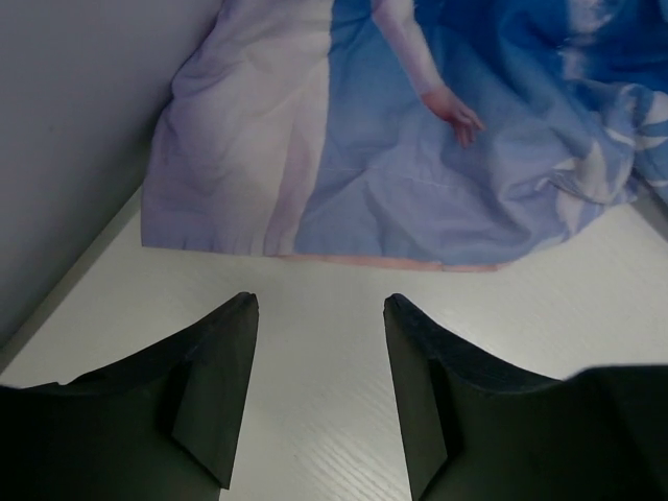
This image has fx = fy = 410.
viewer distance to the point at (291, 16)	22.1 centimetres
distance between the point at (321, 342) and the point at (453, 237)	9.4 centimetres
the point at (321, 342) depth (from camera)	22.9 centimetres
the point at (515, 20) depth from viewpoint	20.0 centimetres
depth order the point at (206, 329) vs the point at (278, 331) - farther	the point at (278, 331)
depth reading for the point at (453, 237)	22.5 centimetres
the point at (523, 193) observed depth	21.6 centimetres
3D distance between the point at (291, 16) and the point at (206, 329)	18.9 centimetres
